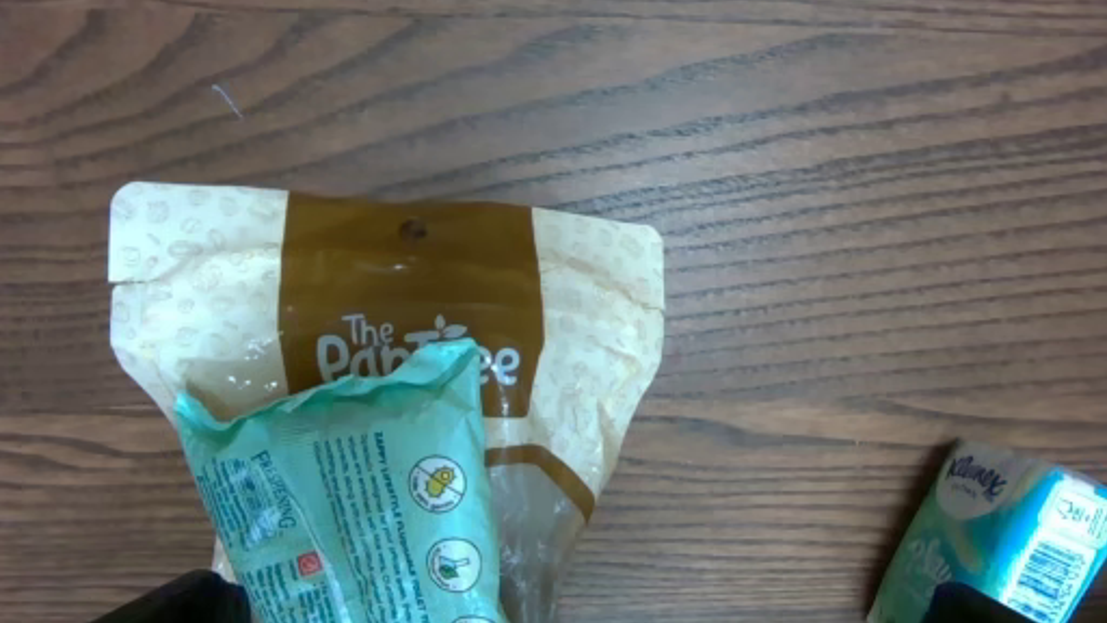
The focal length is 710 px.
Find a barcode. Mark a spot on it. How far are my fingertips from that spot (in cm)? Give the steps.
Where the fingertips would meet: pixel (570, 614), depth ≈ 9.5 cm
Barcode: pixel (1054, 572), depth ≈ 19.0 cm
Forward = object depth − fingertip depth = 19.0 − 9.5 = 9.5 cm
Right of the fingertips ≈ 13.1 cm
Down from the fingertips ≈ 2.3 cm
Distance = √(forward² + right² + down²) = √(9.5² + 13.1² + 2.3²) = 16.3 cm
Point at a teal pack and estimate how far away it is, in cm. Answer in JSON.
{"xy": [1015, 533], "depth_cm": 19.4}
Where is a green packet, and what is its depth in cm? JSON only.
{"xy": [342, 479], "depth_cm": 15.8}
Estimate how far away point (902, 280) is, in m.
0.235
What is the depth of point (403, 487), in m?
0.156
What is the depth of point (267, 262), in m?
0.182
